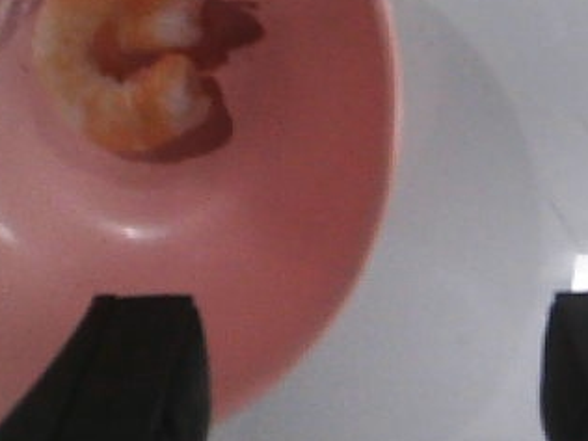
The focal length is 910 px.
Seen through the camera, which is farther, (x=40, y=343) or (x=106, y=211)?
(x=106, y=211)

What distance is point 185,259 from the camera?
0.229 m

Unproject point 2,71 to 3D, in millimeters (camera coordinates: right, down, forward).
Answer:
(-72, -37, 229)

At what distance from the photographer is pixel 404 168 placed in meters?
0.229

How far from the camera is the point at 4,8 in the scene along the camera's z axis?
0.225m

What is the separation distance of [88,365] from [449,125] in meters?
0.134

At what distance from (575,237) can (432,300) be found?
0.128 ft

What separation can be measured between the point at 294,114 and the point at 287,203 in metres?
0.021

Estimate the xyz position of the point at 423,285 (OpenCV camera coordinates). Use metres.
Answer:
(0.033, 0.016, 0.233)

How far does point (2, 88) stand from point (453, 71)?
0.365 ft

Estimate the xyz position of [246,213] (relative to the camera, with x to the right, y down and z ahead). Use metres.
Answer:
(-0.011, -0.002, 0.223)

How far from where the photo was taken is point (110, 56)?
219 millimetres

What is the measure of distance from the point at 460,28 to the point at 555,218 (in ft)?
0.171

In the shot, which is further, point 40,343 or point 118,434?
point 40,343

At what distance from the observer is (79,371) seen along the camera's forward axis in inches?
4.40

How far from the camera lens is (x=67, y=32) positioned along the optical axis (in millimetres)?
217

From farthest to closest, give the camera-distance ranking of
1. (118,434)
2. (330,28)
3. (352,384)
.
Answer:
(352,384) > (330,28) > (118,434)

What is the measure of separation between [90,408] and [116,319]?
1.8cm

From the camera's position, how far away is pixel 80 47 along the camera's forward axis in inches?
8.59

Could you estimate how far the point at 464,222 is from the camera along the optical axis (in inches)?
8.99

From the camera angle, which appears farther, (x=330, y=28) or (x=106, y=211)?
(x=106, y=211)

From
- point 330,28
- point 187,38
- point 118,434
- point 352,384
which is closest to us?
point 118,434

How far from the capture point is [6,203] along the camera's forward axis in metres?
0.230
